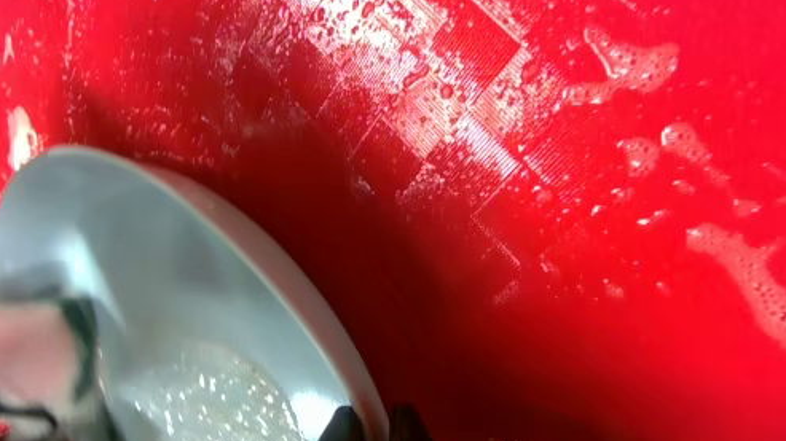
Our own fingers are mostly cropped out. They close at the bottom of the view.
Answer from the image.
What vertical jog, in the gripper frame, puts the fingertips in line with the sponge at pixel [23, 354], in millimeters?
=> Down by 29 millimeters.
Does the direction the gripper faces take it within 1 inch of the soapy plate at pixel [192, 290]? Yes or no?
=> No.
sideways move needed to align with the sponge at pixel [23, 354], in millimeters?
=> Left by 111 millimeters.
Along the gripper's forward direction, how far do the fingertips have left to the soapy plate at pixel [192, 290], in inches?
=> Approximately 1.7 inches.
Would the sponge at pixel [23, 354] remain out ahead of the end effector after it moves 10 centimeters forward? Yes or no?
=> No.
